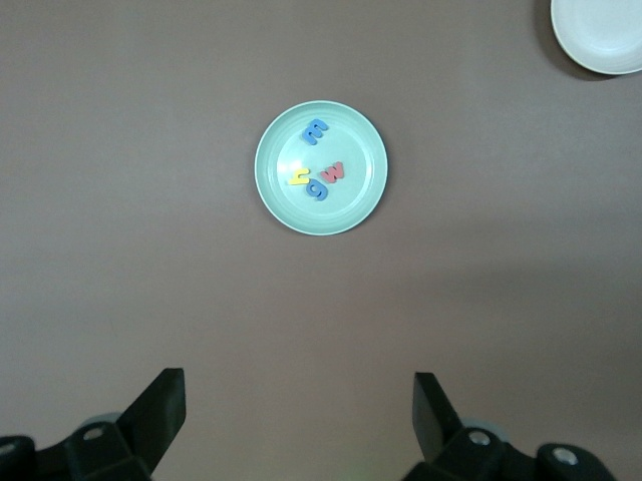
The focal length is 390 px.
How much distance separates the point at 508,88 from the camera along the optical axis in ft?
1.906

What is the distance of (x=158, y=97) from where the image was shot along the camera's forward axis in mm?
605

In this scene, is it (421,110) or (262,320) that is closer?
(421,110)

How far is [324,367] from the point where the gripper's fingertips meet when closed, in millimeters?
510

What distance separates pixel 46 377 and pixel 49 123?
1.426 feet

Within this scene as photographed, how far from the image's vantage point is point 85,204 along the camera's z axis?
0.633 meters

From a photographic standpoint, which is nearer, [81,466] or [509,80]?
[81,466]

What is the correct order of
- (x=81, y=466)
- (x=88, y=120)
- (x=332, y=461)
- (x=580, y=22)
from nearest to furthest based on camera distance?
(x=81, y=466)
(x=580, y=22)
(x=88, y=120)
(x=332, y=461)

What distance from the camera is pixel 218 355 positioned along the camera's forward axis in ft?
2.163

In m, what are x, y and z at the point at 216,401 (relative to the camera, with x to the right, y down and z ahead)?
(-0.187, 0.272, 0.671)

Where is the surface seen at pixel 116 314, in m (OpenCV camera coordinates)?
(-0.352, 0.118, 0.656)

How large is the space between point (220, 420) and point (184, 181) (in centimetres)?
41.4

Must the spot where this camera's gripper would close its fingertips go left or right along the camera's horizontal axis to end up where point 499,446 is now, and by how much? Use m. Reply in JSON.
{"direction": "right", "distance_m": 0.057}

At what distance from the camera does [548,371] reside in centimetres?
63.9

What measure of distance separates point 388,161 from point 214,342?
0.413 metres

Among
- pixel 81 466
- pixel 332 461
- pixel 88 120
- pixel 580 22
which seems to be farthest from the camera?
pixel 332 461

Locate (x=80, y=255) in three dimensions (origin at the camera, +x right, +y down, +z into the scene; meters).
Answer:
(-0.407, 0.017, 0.644)

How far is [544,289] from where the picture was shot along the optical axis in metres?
0.621

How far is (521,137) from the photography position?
0.590 meters

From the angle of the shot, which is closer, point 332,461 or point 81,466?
point 81,466

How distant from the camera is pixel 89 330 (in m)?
0.662

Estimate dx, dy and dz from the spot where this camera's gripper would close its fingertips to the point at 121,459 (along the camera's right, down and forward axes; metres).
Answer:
(-0.037, -0.012, -0.075)

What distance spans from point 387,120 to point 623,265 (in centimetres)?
43.8

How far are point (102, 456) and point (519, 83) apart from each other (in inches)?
26.19

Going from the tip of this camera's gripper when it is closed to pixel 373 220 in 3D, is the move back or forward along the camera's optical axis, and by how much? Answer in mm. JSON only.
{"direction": "forward", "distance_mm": 451}

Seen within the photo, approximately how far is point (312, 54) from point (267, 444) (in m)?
0.650

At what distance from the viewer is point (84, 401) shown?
0.682 metres
